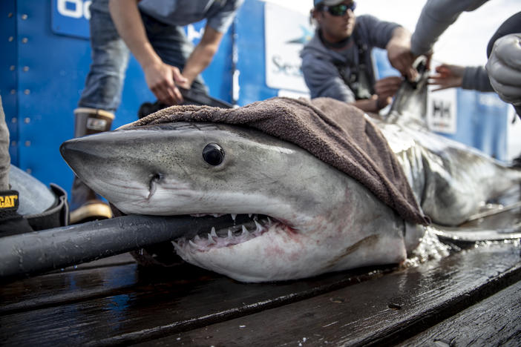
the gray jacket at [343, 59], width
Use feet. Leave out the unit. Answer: 1.7
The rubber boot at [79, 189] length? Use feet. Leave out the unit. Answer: 1.2
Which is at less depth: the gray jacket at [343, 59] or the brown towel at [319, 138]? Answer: brown towel
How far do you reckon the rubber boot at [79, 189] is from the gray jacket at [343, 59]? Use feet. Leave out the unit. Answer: 4.6
